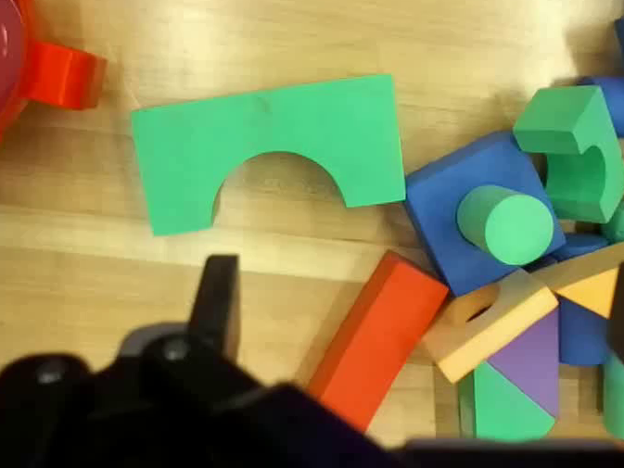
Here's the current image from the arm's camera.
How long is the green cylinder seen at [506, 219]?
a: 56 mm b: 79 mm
a: 56 mm
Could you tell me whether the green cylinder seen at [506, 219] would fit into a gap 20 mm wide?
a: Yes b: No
b: No
